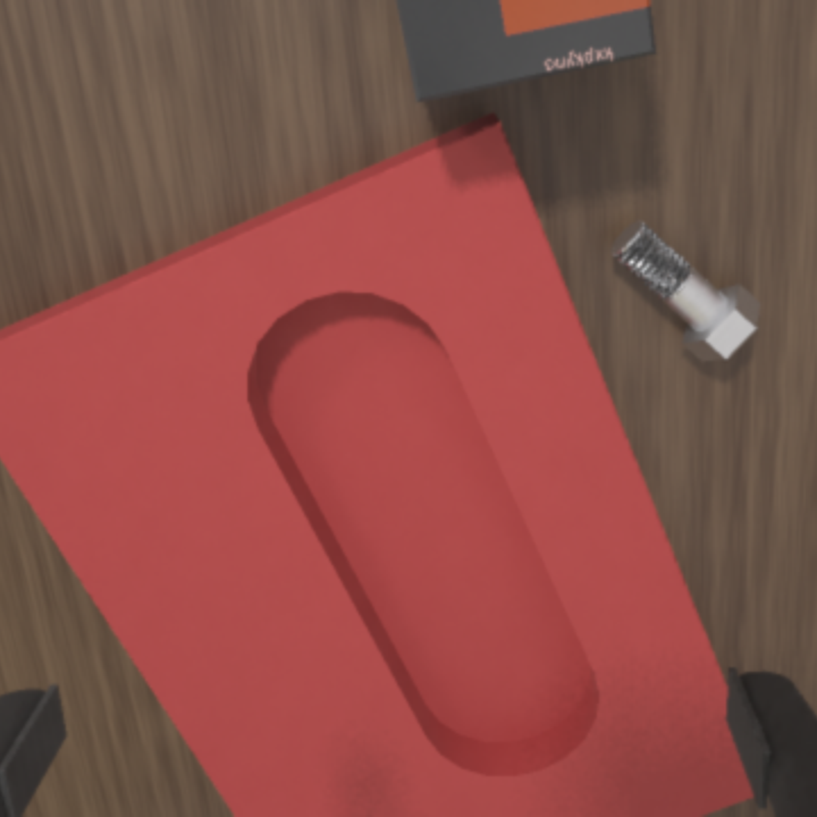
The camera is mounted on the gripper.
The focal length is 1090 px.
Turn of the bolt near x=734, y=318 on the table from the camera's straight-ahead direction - 50°
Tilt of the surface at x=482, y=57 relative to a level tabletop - 0°
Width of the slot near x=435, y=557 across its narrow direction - 2 inches
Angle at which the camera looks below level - 68°
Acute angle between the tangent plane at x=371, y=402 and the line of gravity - 90°
